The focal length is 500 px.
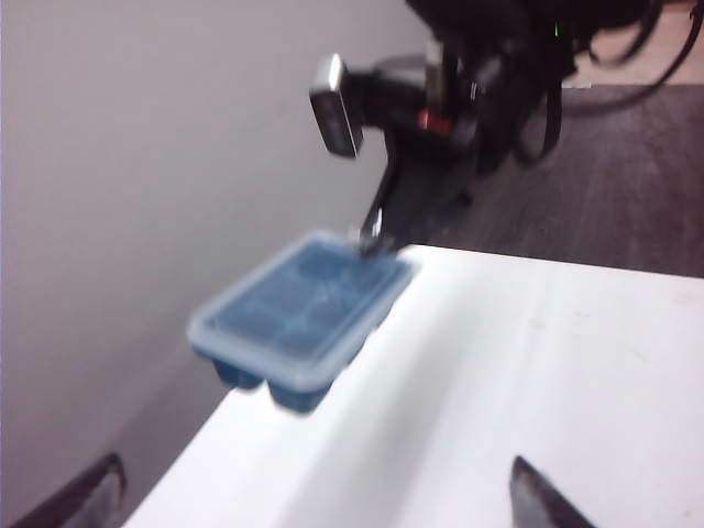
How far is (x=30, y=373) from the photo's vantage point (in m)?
0.60

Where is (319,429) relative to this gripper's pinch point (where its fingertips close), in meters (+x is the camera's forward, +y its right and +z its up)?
(0.306, -0.024, -0.094)

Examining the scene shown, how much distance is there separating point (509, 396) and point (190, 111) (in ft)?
2.02

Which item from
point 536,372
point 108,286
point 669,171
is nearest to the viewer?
point 536,372

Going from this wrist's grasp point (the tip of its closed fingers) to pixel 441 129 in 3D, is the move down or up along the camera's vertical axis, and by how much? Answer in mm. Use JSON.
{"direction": "up", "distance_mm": 113}

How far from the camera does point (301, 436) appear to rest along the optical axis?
398mm

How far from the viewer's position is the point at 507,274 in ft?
1.74

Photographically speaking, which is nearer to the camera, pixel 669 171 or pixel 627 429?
pixel 627 429

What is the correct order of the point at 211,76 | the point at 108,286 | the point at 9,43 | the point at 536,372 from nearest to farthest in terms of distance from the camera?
the point at 536,372
the point at 9,43
the point at 108,286
the point at 211,76

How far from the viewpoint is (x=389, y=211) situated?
28.0 cm

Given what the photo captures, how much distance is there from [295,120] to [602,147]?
5.634 feet

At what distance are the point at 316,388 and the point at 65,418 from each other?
0.60m

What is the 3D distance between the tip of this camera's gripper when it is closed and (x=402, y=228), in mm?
193

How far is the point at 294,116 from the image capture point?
3.149 ft

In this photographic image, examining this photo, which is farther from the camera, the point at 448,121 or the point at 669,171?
the point at 669,171

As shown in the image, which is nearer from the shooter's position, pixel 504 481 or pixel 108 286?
pixel 504 481

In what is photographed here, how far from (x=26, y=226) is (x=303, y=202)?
1.738ft

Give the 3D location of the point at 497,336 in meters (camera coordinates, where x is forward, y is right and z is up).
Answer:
(0.456, 0.124, -0.065)

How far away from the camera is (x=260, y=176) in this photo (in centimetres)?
90.6

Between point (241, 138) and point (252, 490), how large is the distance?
0.63 meters

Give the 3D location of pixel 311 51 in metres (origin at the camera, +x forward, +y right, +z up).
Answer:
(0.977, -0.096, 0.418)

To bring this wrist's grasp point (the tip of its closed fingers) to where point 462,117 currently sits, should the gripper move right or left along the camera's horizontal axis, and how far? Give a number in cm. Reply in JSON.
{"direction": "right", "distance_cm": 6.5}

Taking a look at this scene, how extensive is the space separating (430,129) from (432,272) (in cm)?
29.4

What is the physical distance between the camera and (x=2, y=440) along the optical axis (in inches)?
22.98

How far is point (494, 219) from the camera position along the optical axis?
6.109 ft

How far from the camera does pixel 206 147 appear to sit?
0.79m

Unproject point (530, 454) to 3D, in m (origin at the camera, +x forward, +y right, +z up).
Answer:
(0.354, 0.119, -0.134)
